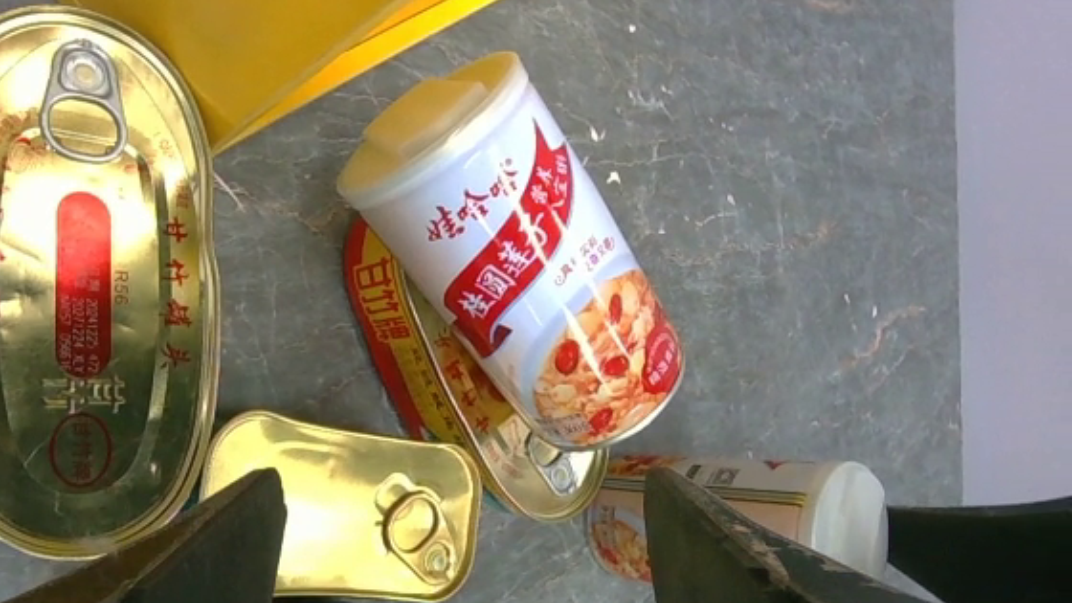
Exceeds 10 centimeters in width: the round can at (466,175)? -> No
How far does the camera sit from the rectangular tin at (445,397)? -> 27.4 centimeters
I'd like the real length of the round can at (466,175), please. -> 13.1 centimeters
depth of the oval gold tin at (66,251) -> 19.9 centimeters
